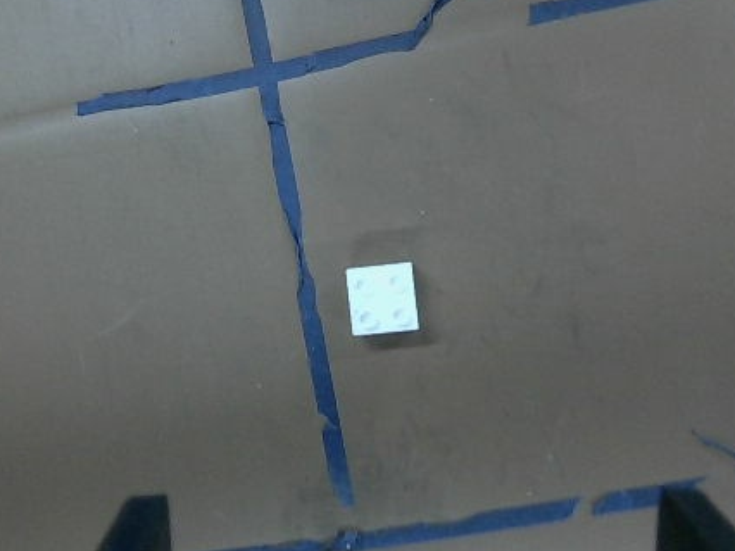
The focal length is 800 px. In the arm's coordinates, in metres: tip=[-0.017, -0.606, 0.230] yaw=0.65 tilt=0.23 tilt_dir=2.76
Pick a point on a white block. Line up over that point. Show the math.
White block: pixel (378, 291)
Spot straight below the gripper: (434, 389)
Gap right in the picture ≈ -0.025 m
Gap up in the picture ≈ 0.048 m
Picture right, in the arm's axes = (cos(yaw), sin(yaw)) = (cos(0.65), sin(0.65)) = (0.796, 0.605)
Picture up, in the arm's axes = (-sin(yaw), cos(yaw)) = (-0.605, 0.796)
Move = gap right × picture right + gap up × picture up = -0.025 × (0.796, 0.605) + 0.048 × (-0.605, 0.796) = (-0.049, 0.023) m
Target = tip + move = (-0.017, -0.606) + (-0.049, 0.023) = (-0.066, -0.583) m
Distance to move = √((-0.049)² + 0.023²) = 0.054 m
Lined up before moving (within 0.02 m)? 0.054 ≥ 0.02, so no
